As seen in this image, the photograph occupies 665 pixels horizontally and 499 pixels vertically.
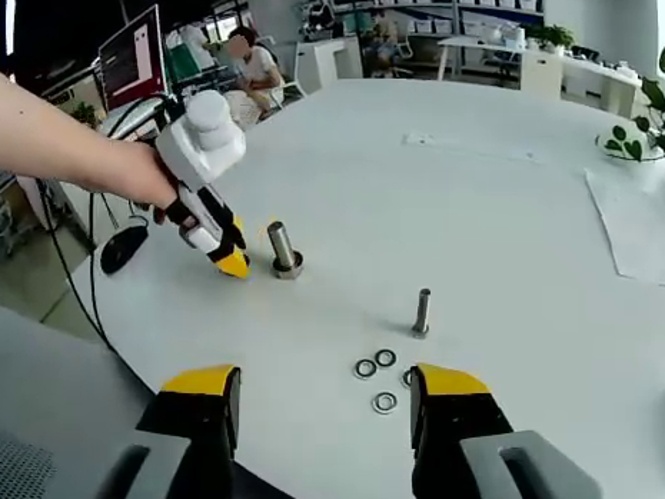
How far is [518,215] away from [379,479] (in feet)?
1.196

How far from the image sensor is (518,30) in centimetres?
189.8

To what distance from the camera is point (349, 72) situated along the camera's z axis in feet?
11.077

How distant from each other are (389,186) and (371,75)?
153.13 inches

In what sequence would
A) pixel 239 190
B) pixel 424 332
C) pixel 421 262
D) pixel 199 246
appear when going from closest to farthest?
pixel 424 332, pixel 199 246, pixel 421 262, pixel 239 190

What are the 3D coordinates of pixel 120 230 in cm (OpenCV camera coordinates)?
(-42.8, -3.3, 50.5)

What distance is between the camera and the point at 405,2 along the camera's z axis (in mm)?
3578

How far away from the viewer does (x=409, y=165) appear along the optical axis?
503mm

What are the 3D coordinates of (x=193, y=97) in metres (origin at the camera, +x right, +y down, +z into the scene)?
(-0.120, -0.132, 0.221)

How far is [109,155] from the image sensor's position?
202mm

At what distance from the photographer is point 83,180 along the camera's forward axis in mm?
192

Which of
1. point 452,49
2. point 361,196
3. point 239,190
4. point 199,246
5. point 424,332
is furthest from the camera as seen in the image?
point 452,49

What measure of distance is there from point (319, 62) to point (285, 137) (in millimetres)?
2942

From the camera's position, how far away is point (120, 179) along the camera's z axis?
21.6 cm

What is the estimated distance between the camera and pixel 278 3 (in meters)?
4.185

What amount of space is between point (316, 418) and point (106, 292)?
1.251 ft

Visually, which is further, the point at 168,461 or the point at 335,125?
the point at 335,125

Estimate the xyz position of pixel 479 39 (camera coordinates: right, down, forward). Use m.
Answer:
(1.500, -2.044, 2.195)

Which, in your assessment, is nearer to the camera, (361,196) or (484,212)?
(484,212)

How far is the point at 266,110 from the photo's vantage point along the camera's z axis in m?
2.121

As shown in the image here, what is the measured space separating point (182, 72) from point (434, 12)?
4.104 metres

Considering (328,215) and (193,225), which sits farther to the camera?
(328,215)

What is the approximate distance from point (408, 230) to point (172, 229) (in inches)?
15.19
